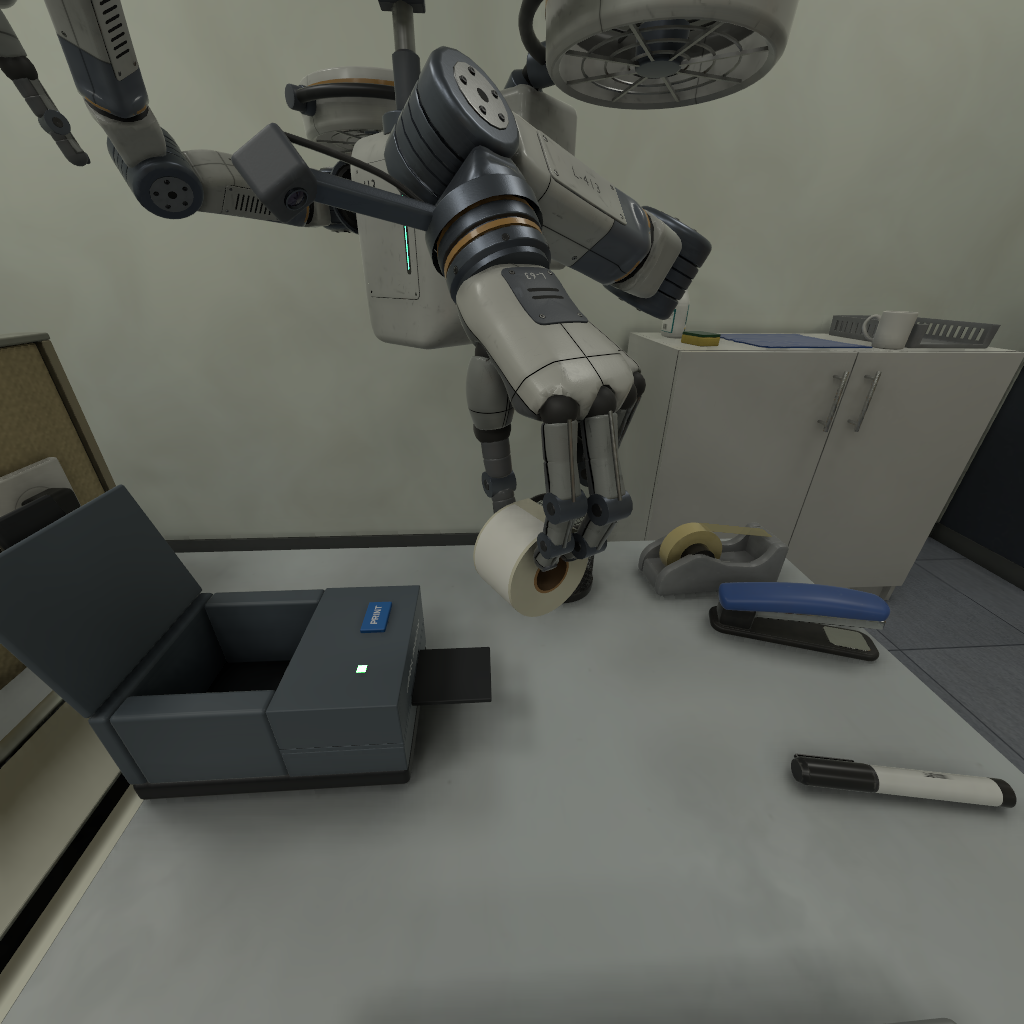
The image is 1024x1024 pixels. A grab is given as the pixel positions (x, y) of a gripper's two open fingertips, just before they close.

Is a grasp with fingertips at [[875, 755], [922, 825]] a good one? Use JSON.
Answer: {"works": true}

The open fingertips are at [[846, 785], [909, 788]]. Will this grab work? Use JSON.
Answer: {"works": false, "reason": "too_narrow"}

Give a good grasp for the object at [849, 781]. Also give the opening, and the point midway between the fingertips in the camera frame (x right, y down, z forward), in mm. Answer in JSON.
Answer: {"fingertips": [[880, 763], [914, 815]], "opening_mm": 36, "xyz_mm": [269, 193, 308]}

